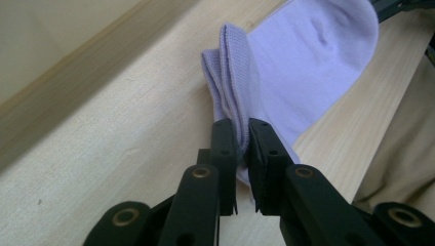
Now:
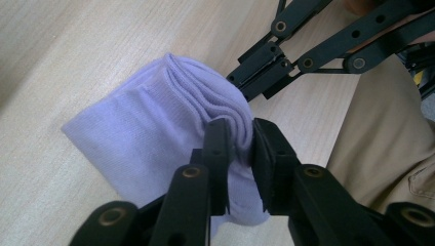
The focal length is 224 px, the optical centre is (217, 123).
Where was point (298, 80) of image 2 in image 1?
[373, 51]
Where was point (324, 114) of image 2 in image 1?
[391, 81]
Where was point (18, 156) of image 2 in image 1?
[195, 38]
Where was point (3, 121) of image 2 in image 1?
[190, 13]
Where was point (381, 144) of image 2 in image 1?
[421, 142]
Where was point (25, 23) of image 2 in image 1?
out of view
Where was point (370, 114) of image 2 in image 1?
[413, 114]
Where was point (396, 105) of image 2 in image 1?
out of view
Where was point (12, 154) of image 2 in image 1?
[191, 35]
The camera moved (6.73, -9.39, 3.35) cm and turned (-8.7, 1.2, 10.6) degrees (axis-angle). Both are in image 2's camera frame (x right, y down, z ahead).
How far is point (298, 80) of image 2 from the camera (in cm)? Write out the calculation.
Same point in image 1: (373, 51)
Lens distortion: small
With the camera's turn undone = (373, 51) rotated by (8.7, -1.2, -10.6) degrees = (357, -17)
Shift in y = -17 - 80 = -97 px
Pixels from centre = -17 - 123 = -140 px
Depth = (focal length × move down - pixels from centre × move ahead) / shift = (224 × (-9.39) - (-140) × 3.35) / (-97) = (-2103.36 - (-469)) / (-97) = -1634.36 / (-97) = 16.8 cm
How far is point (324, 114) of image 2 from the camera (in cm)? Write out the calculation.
Same point in image 1: (391, 81)
Lens distortion: small
With the camera's turn undone = (391, 81) rotated by (8.7, -1.2, -10.6) degrees = (378, 13)
Shift in y = 13 - 114 = -101 px
Pixels from centre = 13 - 123 = -110 px
Depth = (focal length × move down - pixels from centre × move ahead) / shift = (224 × (-9.39) - (-110) × 3.35) / (-101) = (-2103.36 - (-368.5)) / (-101) = -1734.86 / (-101) = 17.2 cm
